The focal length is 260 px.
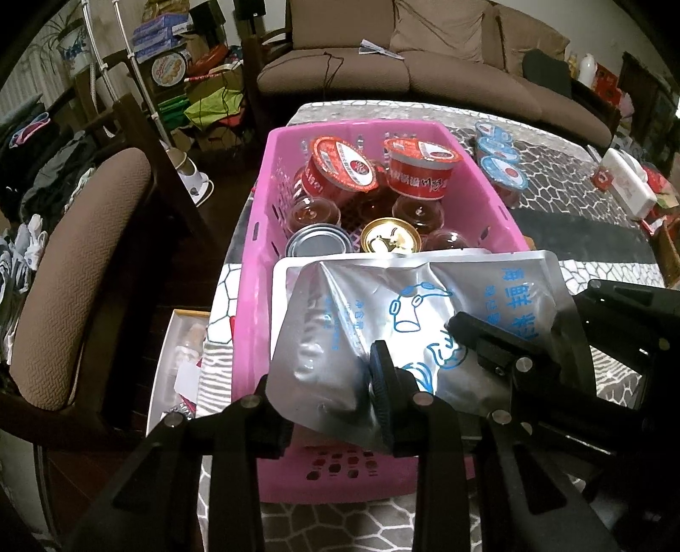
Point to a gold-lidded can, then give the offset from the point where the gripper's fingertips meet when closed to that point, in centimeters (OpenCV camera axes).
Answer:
[389,240], offset (3.9, -6.8, 6.6)

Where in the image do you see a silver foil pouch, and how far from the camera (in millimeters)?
(370, 323), 128 millimeters

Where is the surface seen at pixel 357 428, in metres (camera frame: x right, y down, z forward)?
(0.007, 0.054, 0.088)

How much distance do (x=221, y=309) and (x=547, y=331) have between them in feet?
0.857

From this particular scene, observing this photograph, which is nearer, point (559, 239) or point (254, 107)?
point (559, 239)

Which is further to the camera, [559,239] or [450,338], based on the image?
[559,239]

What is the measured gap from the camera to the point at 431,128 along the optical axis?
0.812 ft

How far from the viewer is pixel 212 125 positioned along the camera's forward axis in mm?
1010

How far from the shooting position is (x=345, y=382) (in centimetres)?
9.7

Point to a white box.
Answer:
[629,183]

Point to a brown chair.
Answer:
(72, 272)

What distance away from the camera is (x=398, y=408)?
74 millimetres

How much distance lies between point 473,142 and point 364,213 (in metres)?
0.316

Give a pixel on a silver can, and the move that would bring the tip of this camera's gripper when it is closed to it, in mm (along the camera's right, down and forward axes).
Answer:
[317,244], offset (-15, -63, 60)

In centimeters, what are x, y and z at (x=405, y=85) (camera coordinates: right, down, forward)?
(25.5, -75.8, 76.4)

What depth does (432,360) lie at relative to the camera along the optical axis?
4.67 inches

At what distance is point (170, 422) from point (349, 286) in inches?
4.10

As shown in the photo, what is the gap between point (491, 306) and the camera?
112 millimetres

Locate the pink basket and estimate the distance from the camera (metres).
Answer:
(255, 238), 0.165 metres

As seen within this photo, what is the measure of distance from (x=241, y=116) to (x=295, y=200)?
1119 millimetres

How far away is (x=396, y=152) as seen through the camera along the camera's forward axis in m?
0.195

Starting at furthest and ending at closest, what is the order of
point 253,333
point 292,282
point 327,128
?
point 327,128 → point 292,282 → point 253,333

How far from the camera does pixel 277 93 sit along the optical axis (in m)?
0.821
